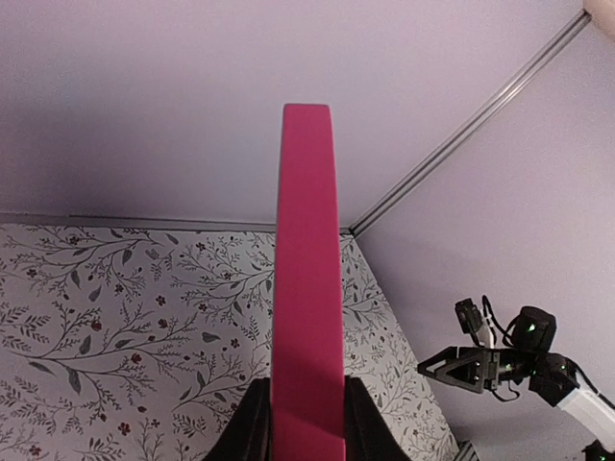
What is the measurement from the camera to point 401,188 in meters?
0.898

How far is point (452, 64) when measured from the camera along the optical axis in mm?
547

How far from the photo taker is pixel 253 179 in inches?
23.94

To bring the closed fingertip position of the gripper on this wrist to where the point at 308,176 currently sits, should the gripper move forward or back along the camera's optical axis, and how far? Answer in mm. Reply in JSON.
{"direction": "forward", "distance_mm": 22}

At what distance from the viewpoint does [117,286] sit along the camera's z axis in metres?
0.447

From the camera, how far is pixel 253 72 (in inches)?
16.34

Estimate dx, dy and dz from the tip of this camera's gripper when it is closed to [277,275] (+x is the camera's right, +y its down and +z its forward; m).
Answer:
(-0.009, -0.037, 0.004)

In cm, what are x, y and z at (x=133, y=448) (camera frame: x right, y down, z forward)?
(-22.3, 28.8, 31.7)

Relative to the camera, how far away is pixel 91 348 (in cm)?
36.6

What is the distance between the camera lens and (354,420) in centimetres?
6.9

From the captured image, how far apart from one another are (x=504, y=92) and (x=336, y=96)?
498 millimetres

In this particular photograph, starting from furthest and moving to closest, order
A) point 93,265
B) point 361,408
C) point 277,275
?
1. point 93,265
2. point 277,275
3. point 361,408

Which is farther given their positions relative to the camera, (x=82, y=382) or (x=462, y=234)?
(x=462, y=234)

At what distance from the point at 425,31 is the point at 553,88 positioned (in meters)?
0.444

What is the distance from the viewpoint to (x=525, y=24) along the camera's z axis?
1.633 feet

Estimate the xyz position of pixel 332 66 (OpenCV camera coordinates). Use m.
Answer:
(0.042, -0.243, 0.459)

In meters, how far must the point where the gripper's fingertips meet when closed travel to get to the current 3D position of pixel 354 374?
0.610

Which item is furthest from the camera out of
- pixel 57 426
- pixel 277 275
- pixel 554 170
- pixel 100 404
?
pixel 554 170

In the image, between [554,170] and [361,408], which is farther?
[554,170]

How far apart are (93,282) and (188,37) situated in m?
0.371

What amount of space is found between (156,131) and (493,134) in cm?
76.8

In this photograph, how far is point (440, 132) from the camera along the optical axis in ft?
2.470

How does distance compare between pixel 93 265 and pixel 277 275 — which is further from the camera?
pixel 93 265

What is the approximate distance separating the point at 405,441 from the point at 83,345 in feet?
2.146

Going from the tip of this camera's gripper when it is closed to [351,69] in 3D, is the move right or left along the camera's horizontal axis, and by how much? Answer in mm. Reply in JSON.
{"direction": "right", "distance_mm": 74}

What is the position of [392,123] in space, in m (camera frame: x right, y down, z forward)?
(0.184, -0.214, 0.646)

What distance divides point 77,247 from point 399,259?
31.29 inches
